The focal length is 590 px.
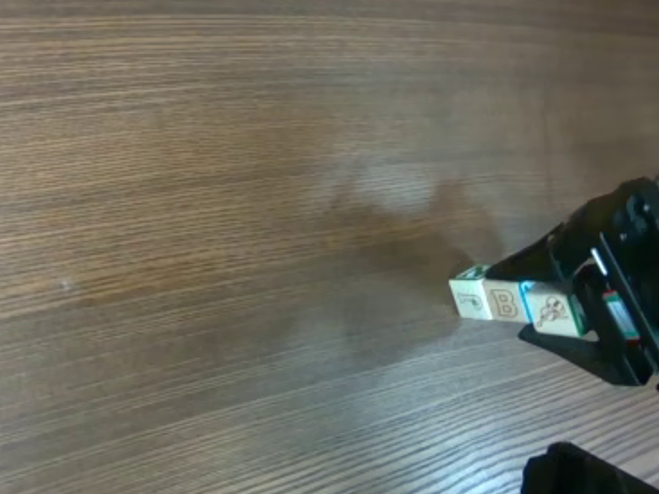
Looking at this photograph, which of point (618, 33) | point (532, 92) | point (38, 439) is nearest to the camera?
point (38, 439)

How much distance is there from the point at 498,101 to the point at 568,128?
0.254ft

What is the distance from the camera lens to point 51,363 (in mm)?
291

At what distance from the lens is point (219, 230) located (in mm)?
343

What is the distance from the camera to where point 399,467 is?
0.401 metres

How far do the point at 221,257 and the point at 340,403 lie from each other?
12.4 cm

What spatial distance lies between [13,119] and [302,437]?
0.820ft

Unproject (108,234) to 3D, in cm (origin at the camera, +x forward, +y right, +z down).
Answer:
(31.0, -12.2, -0.7)

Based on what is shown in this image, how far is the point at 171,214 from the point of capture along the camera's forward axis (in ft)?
1.077

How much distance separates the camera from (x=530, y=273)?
35.5 centimetres

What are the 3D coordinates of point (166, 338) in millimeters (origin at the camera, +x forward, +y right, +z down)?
(323, -94, 52)

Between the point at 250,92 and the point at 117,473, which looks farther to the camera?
the point at 250,92

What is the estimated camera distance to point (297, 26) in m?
0.376

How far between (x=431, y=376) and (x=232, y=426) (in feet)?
0.496

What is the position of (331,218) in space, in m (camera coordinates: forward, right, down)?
(0.383, 0.000, -0.018)

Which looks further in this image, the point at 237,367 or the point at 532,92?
the point at 532,92

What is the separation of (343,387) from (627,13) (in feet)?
1.366

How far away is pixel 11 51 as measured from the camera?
0.289 m

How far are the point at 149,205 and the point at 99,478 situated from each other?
0.153 m

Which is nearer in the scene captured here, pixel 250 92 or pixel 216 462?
pixel 216 462

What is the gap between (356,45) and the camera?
398mm

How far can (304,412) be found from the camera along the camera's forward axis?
0.366 metres

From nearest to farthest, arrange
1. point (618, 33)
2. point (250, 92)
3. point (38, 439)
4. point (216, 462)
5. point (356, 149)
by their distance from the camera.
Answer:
point (38, 439), point (216, 462), point (250, 92), point (356, 149), point (618, 33)
